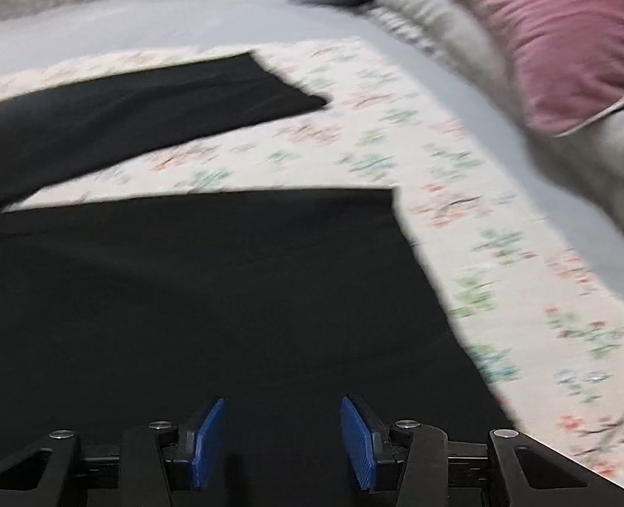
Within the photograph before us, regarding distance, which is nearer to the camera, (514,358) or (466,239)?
(514,358)

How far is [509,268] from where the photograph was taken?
0.255m

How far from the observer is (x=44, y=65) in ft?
1.849

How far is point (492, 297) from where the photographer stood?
237 mm

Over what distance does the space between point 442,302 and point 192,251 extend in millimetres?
136

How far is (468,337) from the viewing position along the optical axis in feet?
0.705

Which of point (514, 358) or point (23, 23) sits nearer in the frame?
point (514, 358)

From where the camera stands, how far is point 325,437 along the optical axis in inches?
6.62

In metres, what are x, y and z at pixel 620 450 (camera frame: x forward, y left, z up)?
(0.152, -0.137, -0.081)

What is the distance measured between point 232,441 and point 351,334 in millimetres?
74

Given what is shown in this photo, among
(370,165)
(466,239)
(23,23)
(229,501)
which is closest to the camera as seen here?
(229,501)

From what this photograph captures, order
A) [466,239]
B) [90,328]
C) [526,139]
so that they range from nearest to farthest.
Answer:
1. [90,328]
2. [466,239]
3. [526,139]

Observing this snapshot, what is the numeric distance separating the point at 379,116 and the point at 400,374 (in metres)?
0.284

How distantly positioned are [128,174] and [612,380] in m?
0.334

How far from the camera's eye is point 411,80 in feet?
1.599

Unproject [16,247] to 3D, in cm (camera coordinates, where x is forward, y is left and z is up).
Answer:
(24.2, 18.4, 0.8)

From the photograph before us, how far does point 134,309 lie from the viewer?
21.0cm

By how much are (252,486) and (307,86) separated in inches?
16.06

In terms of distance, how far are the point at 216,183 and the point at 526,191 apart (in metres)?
0.235

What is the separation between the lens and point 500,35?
409 mm

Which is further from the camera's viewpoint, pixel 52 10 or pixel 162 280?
pixel 52 10

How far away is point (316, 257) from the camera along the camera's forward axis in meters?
0.246

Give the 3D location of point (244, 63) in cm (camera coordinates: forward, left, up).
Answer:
(51.8, 7.8, 23.3)
